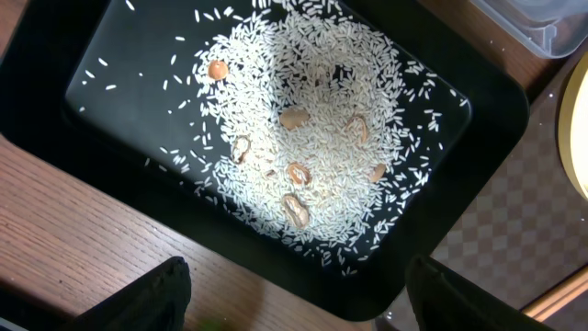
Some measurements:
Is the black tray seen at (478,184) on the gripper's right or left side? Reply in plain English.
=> Pretty sure it's right.
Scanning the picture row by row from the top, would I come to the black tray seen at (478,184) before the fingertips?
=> Yes.
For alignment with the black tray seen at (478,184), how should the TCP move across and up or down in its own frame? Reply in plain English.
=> It's 0.120 m to the right and 0.025 m down.
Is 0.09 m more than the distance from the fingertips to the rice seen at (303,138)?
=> no
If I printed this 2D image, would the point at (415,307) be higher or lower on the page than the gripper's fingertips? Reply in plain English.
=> In the 2D image, the point at (415,307) appears lower than the gripper's fingertips.
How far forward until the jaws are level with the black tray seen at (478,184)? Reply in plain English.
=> I'd say 0.100 m.
